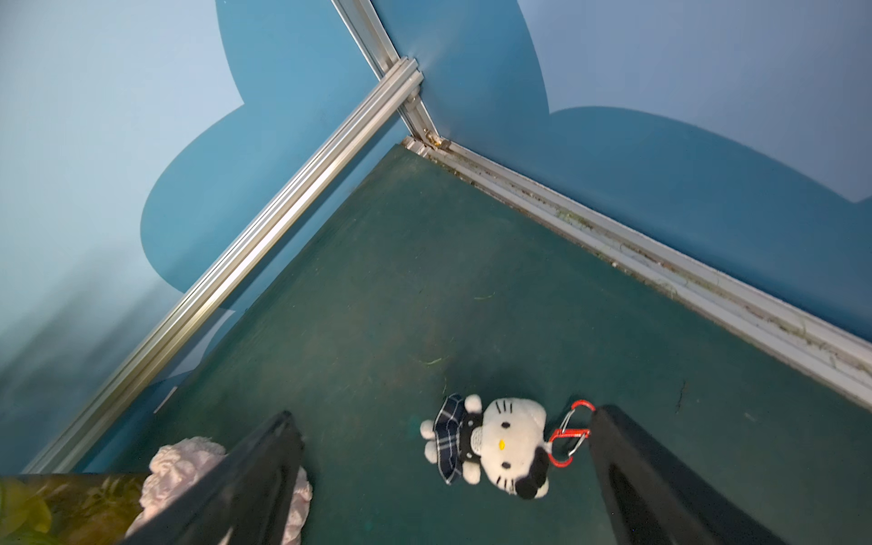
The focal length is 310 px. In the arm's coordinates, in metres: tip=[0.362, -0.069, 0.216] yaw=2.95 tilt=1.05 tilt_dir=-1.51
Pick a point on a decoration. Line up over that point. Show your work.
Decoration: at (500, 444)
Spot straight below the gripper: (537, 444)
Gap right in the image ≈ -0.026 m
Gap up in the image ≈ 0.000 m
Image right, in the arm's axes = (cos(yaw), sin(yaw)) = (cos(2.95), sin(2.95)) = (-0.982, 0.190)
Image up, in the arm's axes = (-sin(yaw), cos(yaw)) = (-0.190, -0.982)
Move = gap right × image right + gap up × image up = -0.026 × (-0.982, 0.190) + 0.000 × (-0.190, -0.982) = (0.026, -0.005) m
Target = tip + move = (0.362, -0.069) + (0.026, -0.005) = (0.388, -0.074) m
Distance to move = √(0.026² + (-0.005)²) = 0.026 m
Lined up already (within 0.02 m)? 0.026 ≥ 0.02, so no
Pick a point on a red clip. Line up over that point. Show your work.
Red clip: at (570, 431)
Spot straight below the gripper: (537, 444)
Gap right in the image ≈ 0.024 m
Gap up in the image ≈ 0.009 m
Image right, in the arm's axes = (cos(yaw), sin(yaw)) = (cos(2.95), sin(2.95)) = (-0.982, 0.190)
Image up, in the arm's axes = (-sin(yaw), cos(yaw)) = (-0.190, -0.982)
Move = gap right × image right + gap up × image up = 0.024 × (-0.982, 0.190) + 0.009 × (-0.190, -0.982) = (-0.025, -0.004) m
Target = tip + move = (0.362, -0.069) + (-0.025, -0.004) = (0.337, -0.073) m
Distance to move = √((-0.025)² + (-0.004)²) = 0.025 m
Lined up already (within 0.02 m)? 0.025 ≥ 0.02, so no
